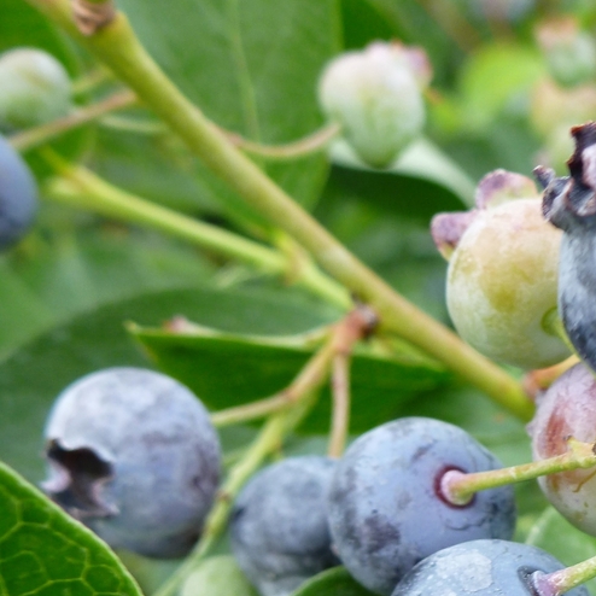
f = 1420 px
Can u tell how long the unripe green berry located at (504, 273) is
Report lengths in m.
0.012 m
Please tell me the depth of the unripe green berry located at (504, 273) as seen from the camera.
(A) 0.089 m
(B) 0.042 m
(A)
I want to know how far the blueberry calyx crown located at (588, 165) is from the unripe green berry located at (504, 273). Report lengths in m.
0.016 m
